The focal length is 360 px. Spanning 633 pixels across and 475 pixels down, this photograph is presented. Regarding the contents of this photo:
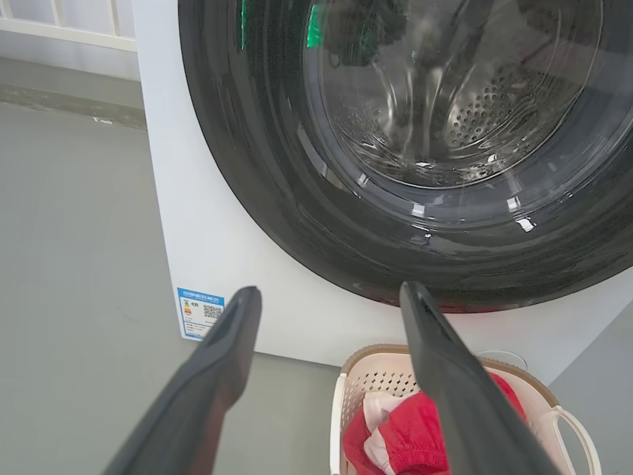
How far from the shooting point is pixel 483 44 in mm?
283

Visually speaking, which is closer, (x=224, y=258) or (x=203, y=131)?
(x=203, y=131)

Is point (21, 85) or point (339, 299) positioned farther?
point (21, 85)

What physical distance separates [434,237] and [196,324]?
0.369 m

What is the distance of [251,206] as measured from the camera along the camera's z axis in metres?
0.352

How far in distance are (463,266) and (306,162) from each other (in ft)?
0.633

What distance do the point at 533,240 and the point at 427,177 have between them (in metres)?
0.122

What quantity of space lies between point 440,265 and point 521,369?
223 millimetres

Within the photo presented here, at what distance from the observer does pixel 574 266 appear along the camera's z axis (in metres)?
0.328

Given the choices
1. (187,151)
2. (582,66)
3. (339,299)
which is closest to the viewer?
(582,66)

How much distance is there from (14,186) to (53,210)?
0.145 metres

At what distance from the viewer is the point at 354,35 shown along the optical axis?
298 mm

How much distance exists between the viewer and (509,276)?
0.351 metres

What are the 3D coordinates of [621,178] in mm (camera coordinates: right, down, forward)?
(267, -52, 285)

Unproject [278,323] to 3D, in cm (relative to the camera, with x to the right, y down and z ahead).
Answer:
(-5.3, 12.3, 50.9)

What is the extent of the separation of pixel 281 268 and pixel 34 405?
37.8cm

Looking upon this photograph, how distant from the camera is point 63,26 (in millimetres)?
1084

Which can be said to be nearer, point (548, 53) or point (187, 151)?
point (548, 53)

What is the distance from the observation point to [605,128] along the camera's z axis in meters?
0.289

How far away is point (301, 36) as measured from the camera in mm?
292

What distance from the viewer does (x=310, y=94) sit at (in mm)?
324

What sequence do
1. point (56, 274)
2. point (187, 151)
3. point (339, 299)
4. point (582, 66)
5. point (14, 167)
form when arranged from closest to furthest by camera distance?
point (582, 66), point (187, 151), point (339, 299), point (56, 274), point (14, 167)

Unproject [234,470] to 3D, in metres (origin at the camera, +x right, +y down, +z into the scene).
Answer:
(-0.101, 0.290, 0.444)
